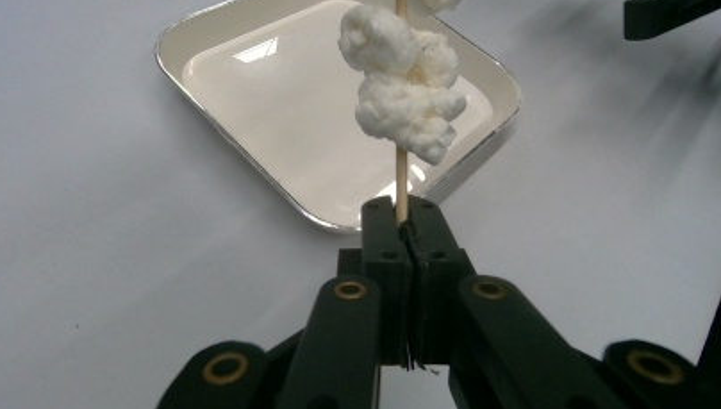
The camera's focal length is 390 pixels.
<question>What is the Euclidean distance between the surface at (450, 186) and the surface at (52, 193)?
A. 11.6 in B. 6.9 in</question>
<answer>B</answer>
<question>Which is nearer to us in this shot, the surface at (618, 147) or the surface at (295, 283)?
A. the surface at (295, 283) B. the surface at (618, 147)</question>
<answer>A</answer>
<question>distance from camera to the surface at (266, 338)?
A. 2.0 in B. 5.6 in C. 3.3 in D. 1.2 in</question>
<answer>B</answer>
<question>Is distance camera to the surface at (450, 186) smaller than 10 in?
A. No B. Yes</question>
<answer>B</answer>
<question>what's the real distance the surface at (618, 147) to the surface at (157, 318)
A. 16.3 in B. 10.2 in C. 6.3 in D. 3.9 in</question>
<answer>B</answer>
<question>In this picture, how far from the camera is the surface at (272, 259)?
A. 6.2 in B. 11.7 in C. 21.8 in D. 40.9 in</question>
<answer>A</answer>
